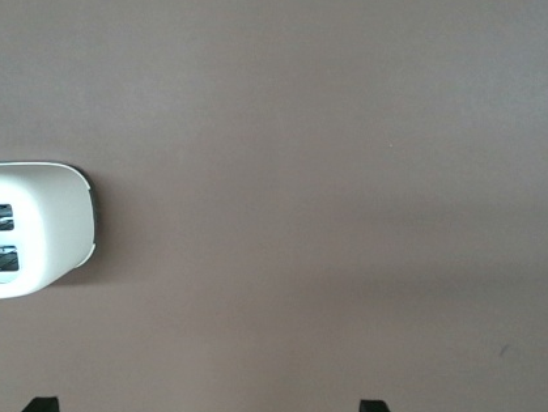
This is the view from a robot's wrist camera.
please estimate depth for the surface at (526, 335)
682 millimetres
please estimate depth for the surface at (196, 234)
647 millimetres
please estimate depth for the surface at (398, 336)
675 millimetres
please estimate depth for the surface at (404, 0)
623 millimetres
